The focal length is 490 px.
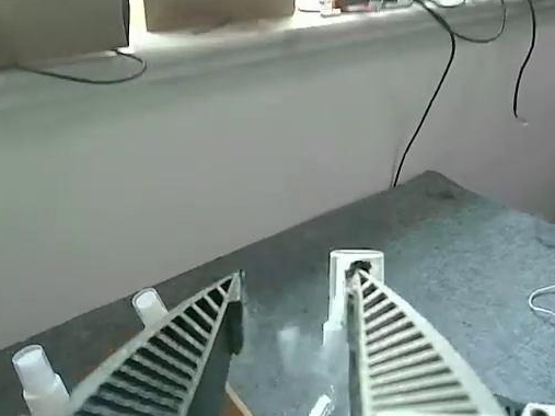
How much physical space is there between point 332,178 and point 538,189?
0.60 m

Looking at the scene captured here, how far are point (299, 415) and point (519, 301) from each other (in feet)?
0.90

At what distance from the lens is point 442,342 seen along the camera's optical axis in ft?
0.32

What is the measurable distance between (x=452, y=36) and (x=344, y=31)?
22.4 centimetres

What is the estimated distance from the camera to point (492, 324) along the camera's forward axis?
0.50m

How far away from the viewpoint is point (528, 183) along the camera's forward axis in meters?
1.02

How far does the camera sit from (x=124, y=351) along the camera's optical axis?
9.9 centimetres

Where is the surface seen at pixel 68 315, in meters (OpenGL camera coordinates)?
(-0.220, -0.113, -0.516)

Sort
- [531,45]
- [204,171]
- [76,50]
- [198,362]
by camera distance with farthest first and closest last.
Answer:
[531,45] → [204,171] → [76,50] → [198,362]

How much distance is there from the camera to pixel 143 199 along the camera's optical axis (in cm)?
51.9

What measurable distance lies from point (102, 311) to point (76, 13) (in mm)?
312

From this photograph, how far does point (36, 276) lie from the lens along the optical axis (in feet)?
1.58

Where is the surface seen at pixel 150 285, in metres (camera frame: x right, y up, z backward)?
(-0.145, -0.088, -0.563)

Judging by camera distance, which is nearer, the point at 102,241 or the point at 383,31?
the point at 102,241

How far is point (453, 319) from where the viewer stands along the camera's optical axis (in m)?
0.51

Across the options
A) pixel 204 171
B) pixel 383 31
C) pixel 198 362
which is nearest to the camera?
pixel 198 362

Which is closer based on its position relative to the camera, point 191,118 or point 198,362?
point 198,362

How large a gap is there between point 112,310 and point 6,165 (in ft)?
0.63

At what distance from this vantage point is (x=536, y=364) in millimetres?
458

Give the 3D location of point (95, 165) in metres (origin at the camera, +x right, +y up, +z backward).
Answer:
(-0.176, 0.041, -0.475)

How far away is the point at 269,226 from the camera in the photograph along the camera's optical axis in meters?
0.64

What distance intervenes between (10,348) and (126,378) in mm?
474

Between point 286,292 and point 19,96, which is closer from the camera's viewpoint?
point 19,96
